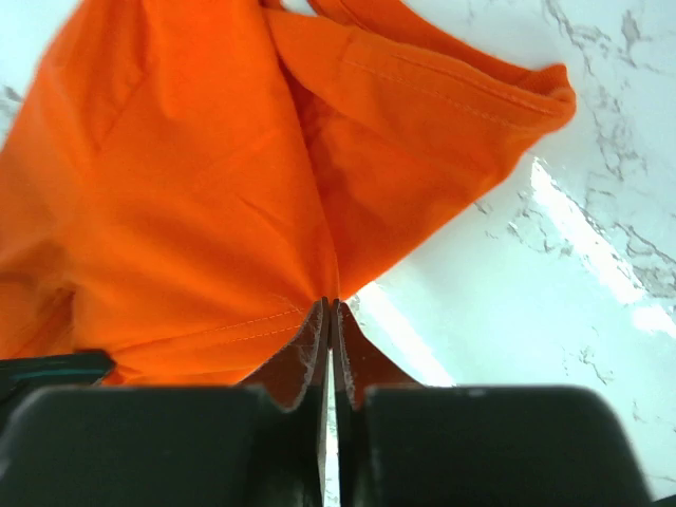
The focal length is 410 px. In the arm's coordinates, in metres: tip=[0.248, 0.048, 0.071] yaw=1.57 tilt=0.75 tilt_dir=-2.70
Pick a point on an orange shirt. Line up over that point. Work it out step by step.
Orange shirt: pixel (219, 164)
Spot straight below the gripper: (369, 279)
Gap right in the picture ≈ -0.072 m
Gap up in the picture ≈ 0.053 m
Picture right, in the arm's axes = (cos(yaw), sin(yaw)) = (cos(1.57), sin(1.57)) = (0.001, 1.000)
Picture up, in the arm's axes = (-sin(yaw), cos(yaw)) = (-1.000, 0.001)
Move = gap right × picture right + gap up × picture up = -0.072 × (0.001, 1.000) + 0.053 × (-1.000, 0.001) = (-0.053, -0.072) m
Goal = tip + move = (0.248, 0.048) + (-0.053, -0.072) = (0.195, -0.024) m
Distance to move = √((-0.053)² + (-0.072)²) = 0.089 m
Already lined up (within 0.02 m)? 0.089 ≥ 0.02, so no
